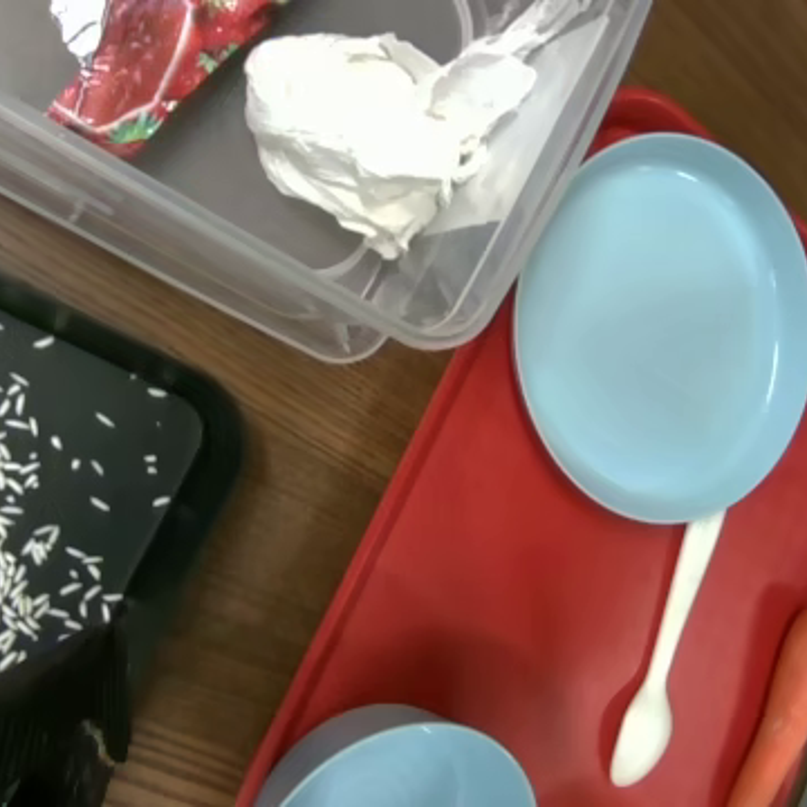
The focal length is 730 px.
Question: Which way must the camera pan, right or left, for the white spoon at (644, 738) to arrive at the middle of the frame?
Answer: right

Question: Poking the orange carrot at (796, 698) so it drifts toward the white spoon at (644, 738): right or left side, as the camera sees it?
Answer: right

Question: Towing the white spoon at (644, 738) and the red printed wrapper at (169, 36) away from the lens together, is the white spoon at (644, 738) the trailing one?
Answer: no

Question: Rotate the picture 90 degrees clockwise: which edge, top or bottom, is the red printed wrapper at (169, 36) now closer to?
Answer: top

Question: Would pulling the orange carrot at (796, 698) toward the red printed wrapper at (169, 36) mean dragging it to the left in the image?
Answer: yes

